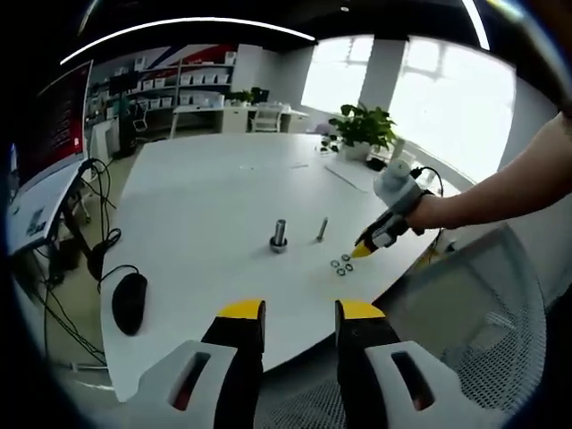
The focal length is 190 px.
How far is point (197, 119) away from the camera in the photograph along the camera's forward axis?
13.714 feet

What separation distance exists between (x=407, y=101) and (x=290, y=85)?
358.5cm

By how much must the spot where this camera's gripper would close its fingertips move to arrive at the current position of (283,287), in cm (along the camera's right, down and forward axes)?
(-2.1, 7.3, 19.2)

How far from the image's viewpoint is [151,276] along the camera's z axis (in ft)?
0.847

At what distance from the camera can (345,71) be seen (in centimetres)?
294.3

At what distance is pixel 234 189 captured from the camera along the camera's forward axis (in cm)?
54.7

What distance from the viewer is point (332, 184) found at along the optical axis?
2.284ft

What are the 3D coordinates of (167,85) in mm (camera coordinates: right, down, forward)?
(-3478, -3528, 3233)

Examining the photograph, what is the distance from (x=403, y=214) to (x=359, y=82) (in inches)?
146.36

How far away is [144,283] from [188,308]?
9.7cm

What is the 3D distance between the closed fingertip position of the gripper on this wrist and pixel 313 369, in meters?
0.191

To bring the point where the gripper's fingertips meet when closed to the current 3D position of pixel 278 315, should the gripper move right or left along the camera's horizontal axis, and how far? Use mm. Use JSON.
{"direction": "left", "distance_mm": 27}

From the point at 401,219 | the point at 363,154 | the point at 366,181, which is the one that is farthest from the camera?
the point at 363,154

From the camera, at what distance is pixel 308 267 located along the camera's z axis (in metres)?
0.363

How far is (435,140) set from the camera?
1.904 metres

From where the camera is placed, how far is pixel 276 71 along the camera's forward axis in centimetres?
462.2

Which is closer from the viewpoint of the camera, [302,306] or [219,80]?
[302,306]

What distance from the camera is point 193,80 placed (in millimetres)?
3581

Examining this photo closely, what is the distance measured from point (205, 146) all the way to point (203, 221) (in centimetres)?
61.5

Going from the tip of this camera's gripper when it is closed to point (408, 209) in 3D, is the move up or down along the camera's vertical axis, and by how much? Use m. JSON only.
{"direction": "up", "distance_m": 0.062}

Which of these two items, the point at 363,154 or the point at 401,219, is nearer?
the point at 401,219

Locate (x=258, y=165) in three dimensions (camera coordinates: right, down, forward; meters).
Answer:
(-0.151, -0.200, 0.715)

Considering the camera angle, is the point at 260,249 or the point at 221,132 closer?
the point at 260,249

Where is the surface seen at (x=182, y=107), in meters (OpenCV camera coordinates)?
(-2.103, -2.007, 2.583)

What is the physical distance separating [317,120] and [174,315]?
4.481 m

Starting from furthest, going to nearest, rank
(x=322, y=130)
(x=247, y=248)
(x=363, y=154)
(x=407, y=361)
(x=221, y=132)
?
(x=322, y=130), (x=221, y=132), (x=363, y=154), (x=247, y=248), (x=407, y=361)

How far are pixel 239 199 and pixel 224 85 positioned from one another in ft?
18.142
